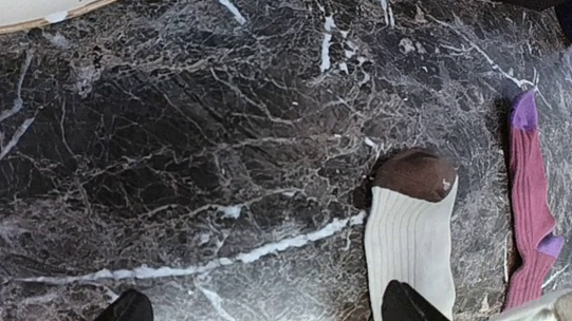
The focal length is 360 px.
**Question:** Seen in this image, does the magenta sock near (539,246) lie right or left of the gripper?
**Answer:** right

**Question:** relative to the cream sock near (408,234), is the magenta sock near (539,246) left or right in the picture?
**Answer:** right

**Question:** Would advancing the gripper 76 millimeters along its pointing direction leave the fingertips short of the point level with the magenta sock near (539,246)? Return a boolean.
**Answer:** true

